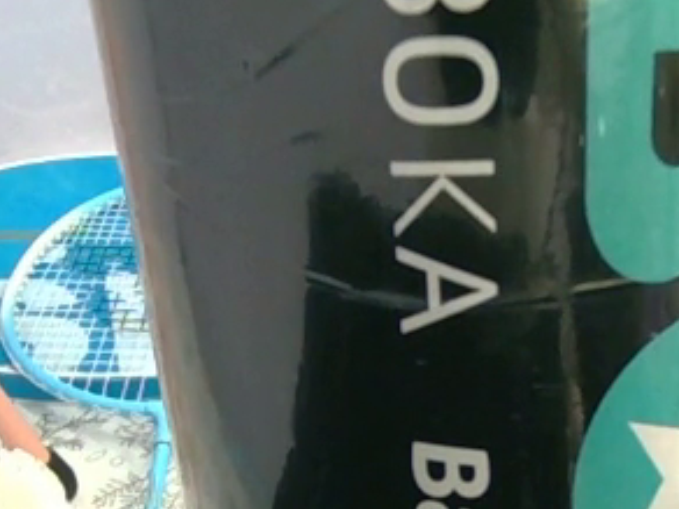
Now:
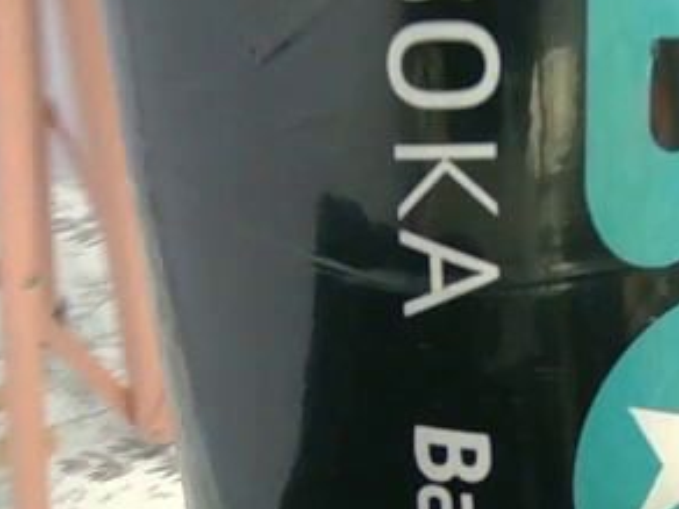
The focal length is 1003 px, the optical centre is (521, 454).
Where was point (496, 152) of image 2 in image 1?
moved
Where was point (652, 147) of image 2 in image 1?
moved
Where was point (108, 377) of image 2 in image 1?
out of view
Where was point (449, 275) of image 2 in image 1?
moved
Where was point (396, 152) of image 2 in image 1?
moved
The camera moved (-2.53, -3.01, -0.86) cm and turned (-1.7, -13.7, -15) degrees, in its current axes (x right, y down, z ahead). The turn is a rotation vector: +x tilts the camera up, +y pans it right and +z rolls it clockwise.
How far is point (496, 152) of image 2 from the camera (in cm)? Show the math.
In image 1: it moved, so can't triangulate
Estimated depth ≈ 6.7 cm
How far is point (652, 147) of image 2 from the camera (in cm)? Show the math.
In image 1: it moved, so can't triangulate
Estimated depth ≈ 6.9 cm
